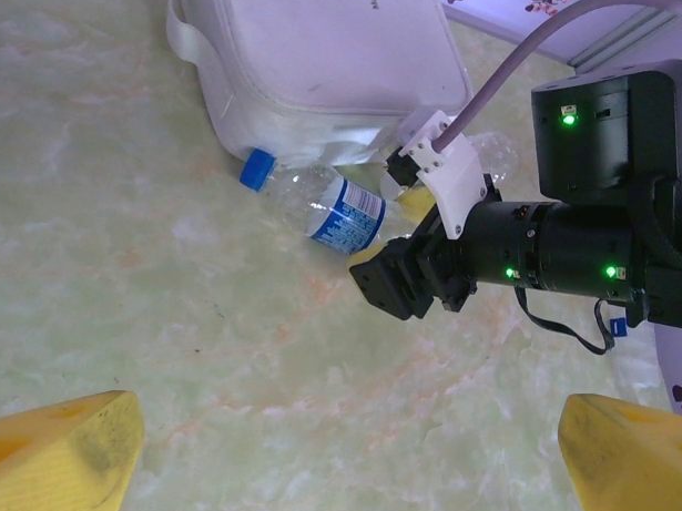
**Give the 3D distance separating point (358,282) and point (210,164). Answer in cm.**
15.2 centimeters

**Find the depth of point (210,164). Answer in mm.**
350 millimeters

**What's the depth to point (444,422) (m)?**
0.396 meters

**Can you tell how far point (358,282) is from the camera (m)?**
0.328 meters

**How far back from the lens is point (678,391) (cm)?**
63.9 centimeters

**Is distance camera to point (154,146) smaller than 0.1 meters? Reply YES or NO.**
NO

